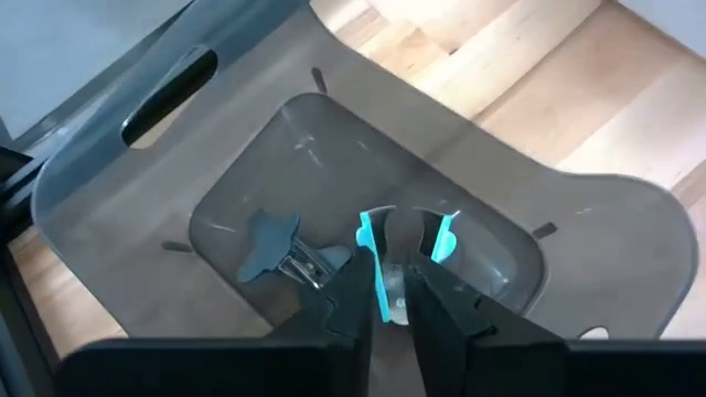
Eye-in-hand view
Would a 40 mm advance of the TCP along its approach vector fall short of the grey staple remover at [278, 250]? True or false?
true

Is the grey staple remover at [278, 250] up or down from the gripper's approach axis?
down

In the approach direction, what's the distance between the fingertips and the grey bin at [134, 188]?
137 mm

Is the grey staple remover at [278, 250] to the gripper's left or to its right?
left

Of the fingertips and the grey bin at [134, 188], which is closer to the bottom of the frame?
the fingertips

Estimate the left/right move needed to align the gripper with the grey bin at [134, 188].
165 mm to the left

